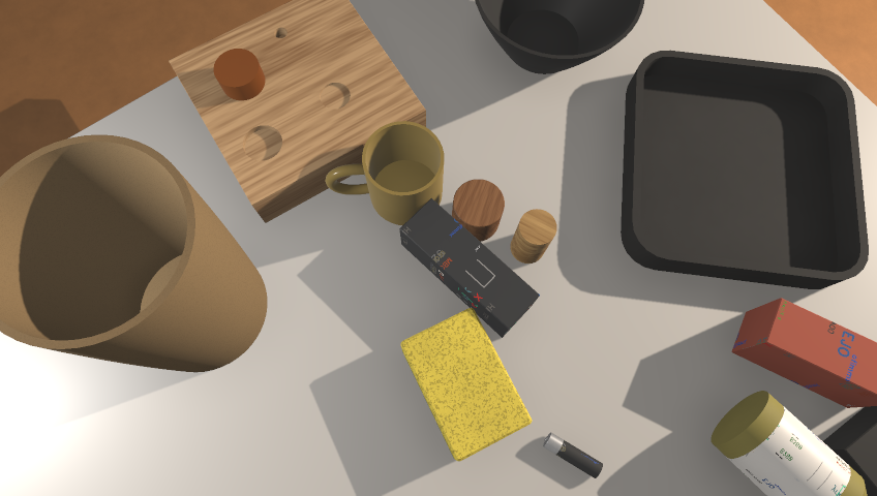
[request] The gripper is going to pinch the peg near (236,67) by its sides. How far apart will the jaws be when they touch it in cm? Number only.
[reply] 4.1
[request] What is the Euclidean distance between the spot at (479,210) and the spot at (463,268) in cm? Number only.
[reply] 5.7
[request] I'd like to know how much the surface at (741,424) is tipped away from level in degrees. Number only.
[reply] 90
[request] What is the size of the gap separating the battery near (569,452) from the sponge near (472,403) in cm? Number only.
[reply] 2.1
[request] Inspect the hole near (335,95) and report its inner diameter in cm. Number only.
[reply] 2.9
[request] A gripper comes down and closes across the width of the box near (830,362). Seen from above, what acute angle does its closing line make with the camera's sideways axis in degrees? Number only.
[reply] 66
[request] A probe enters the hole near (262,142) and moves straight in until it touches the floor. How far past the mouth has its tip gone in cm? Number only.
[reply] 0.7
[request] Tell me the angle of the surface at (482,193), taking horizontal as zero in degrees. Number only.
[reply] 0
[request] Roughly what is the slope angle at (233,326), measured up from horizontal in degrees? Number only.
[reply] 87
